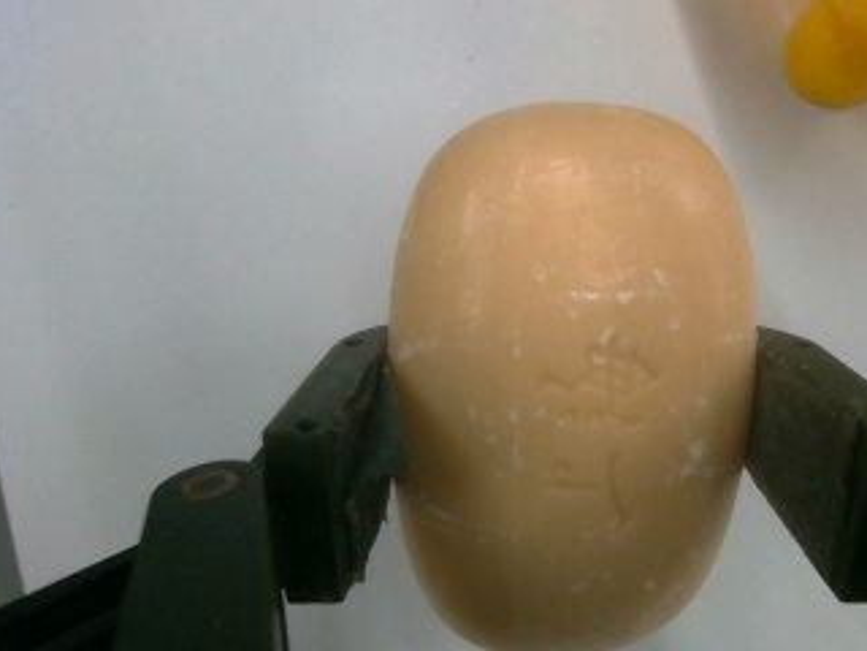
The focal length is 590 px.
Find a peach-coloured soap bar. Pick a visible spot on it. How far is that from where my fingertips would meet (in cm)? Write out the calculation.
Where the fingertips would meet: at (563, 359), depth: about 11.2 cm
Peach-coloured soap bar: at (575, 305), depth: about 7.7 cm
Forward = object depth - fingertip depth = 7.7 - 11.2 = -3.5 cm
Right of the fingertips: about -0.1 cm
Down from the fingertips: about -0.9 cm
Distance = sqrt(forward^2 + right^2 + down^2) = sqrt((-3.5)^2 + (-0.1)^2 + (-0.9)^2) = 3.6 cm
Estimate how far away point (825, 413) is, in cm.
7.5
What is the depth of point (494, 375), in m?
0.078
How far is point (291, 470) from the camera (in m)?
0.067
